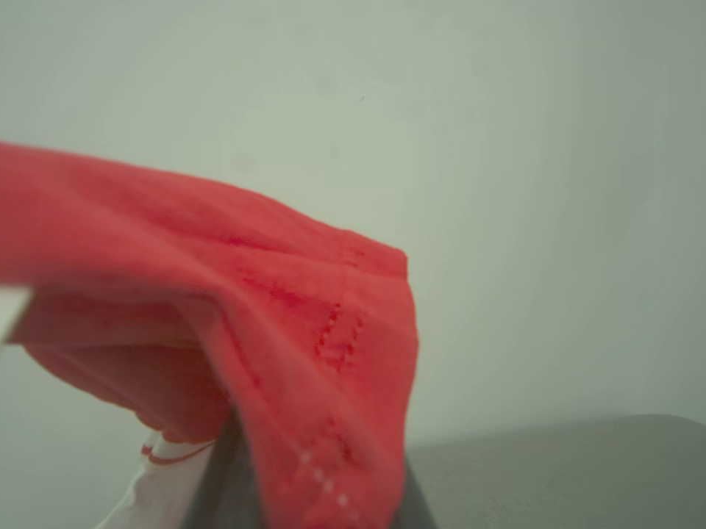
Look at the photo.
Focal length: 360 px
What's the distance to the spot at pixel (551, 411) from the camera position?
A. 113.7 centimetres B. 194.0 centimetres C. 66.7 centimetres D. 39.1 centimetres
C. 66.7 centimetres
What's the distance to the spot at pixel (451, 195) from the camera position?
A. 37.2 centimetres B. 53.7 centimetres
B. 53.7 centimetres
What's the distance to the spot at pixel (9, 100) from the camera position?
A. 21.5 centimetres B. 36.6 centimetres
B. 36.6 centimetres
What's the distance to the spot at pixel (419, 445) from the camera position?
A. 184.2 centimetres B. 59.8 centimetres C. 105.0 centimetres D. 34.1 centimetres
B. 59.8 centimetres
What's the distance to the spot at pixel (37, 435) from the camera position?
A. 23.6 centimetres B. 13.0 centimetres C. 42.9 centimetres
C. 42.9 centimetres
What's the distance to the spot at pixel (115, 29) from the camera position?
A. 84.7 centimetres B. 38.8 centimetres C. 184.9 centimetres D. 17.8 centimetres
B. 38.8 centimetres
